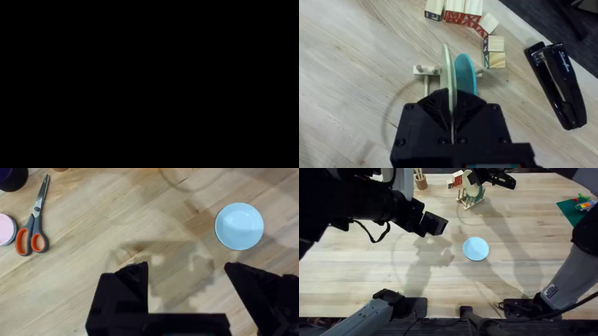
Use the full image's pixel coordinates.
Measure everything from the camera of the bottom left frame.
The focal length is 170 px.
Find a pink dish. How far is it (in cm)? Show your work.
Position in the image: (7, 228)
Edges: (8, 215), (8, 244)
Apparent span = 244 - 215 = 29 px
Actual span ≈ 7.1 cm
Distance from the camera = focal length * actual span / apparent span = 170 * 7.1 / 29 = 41.6 cm
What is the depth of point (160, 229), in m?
0.420
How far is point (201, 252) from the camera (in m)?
0.415
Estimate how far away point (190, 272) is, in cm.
41.4
